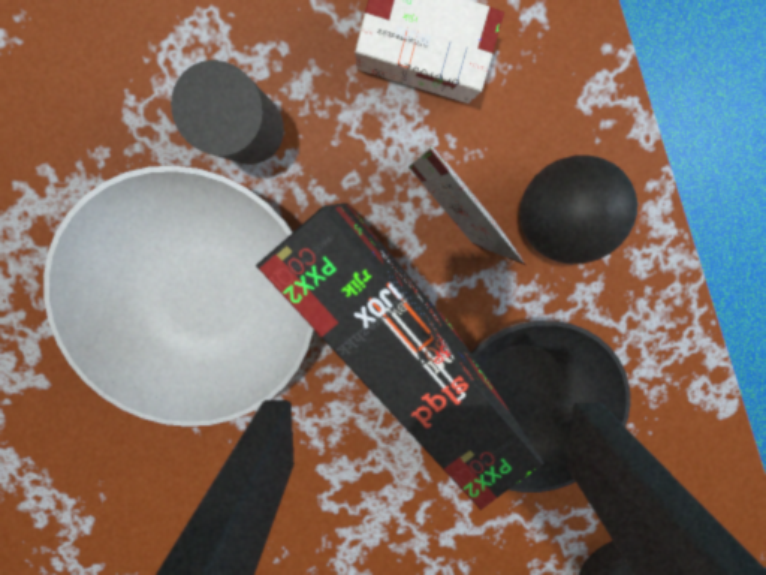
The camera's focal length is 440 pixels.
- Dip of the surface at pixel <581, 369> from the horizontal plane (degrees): 46°
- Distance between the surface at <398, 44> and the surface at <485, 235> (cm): 12.0 centimetres
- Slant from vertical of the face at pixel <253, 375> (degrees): 39°
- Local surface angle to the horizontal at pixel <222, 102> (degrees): 0°
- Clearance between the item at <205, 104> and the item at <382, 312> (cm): 5.5 centimetres
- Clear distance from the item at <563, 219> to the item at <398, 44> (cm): 6.0 centimetres
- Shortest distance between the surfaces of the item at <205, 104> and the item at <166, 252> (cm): 1.0 centimetres
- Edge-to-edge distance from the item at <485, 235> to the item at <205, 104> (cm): 8.5 centimetres
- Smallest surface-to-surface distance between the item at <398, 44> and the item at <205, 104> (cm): 5.7 centimetres
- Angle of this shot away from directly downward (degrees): 11°
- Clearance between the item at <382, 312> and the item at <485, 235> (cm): 4.7 centimetres
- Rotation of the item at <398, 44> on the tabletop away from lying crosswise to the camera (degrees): 15°
